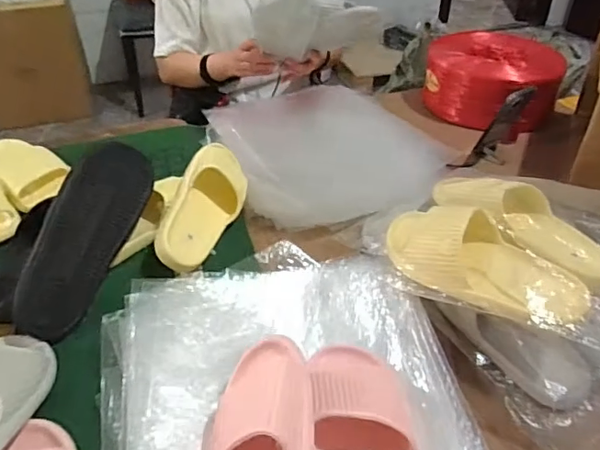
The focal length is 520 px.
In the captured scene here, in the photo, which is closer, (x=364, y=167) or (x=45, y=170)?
(x=45, y=170)

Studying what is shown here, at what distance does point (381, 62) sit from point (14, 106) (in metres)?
1.662

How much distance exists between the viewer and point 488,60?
3.308 ft

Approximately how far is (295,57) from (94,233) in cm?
52.6

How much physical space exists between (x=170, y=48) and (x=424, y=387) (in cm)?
96.1

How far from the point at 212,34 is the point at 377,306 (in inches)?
32.50

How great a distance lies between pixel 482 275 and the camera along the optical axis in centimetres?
58.9

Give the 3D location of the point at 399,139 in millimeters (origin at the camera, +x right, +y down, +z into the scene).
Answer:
(196, -170, 996)

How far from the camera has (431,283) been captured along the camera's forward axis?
0.600 metres

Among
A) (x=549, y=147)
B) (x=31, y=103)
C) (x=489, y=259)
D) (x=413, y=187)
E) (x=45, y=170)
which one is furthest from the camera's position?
(x=31, y=103)

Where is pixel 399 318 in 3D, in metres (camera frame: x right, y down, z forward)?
(0.118, 0.109, 0.618)

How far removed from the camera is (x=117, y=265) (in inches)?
28.66

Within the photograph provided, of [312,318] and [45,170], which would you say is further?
[45,170]

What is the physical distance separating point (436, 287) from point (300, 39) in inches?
22.04

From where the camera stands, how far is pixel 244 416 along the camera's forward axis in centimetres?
46.4

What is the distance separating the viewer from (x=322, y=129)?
1120mm

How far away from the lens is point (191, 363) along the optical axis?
0.571 m

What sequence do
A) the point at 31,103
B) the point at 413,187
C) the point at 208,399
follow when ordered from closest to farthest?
1. the point at 208,399
2. the point at 413,187
3. the point at 31,103

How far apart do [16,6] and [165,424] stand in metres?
1.888

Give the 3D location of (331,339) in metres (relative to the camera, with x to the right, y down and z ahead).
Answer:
(0.038, 0.132, 0.615)

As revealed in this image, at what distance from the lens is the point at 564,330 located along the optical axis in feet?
1.641

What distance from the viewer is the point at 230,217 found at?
0.796m
